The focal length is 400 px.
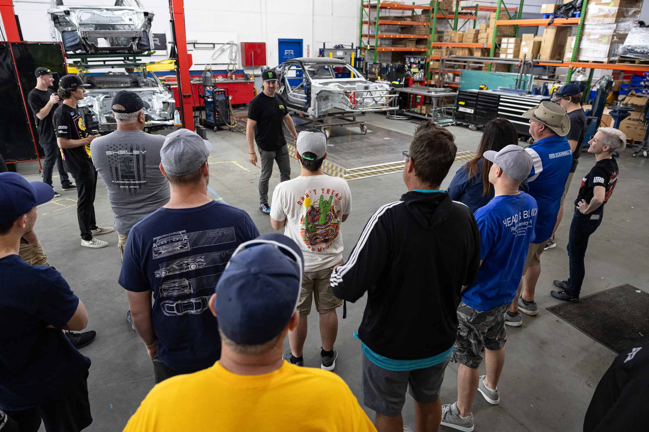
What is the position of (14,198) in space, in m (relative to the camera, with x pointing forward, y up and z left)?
(1.74, 0.08, 1.36)

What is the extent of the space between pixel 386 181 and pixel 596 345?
4.66 m

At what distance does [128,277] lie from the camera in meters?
1.86

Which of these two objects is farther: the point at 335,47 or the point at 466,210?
the point at 335,47

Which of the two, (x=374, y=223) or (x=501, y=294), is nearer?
(x=374, y=223)

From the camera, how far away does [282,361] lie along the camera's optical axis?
1.01 meters

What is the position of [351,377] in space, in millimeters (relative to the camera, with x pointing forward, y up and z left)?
(3148, -1279, -212)

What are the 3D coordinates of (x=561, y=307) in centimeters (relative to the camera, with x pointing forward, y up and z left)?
(411, -95, -245)

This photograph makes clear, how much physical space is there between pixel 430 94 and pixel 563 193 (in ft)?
28.0

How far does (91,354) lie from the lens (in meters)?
3.36

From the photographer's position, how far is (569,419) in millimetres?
2812

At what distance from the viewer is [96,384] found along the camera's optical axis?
3.04 meters

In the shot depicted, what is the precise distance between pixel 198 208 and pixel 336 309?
7.20 ft

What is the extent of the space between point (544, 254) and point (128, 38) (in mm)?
9064

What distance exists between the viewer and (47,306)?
1710 mm

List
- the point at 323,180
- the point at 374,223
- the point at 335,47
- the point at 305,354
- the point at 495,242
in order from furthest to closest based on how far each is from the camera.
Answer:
the point at 335,47 → the point at 305,354 → the point at 323,180 → the point at 495,242 → the point at 374,223

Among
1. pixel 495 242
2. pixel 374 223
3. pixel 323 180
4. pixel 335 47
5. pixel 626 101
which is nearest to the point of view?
pixel 374 223

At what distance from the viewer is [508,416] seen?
9.27ft

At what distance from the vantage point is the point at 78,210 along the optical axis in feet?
16.0

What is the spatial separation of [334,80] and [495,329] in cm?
941

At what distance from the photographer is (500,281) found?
2.39 m

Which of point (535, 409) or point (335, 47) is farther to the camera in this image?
point (335, 47)

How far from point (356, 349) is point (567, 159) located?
242cm
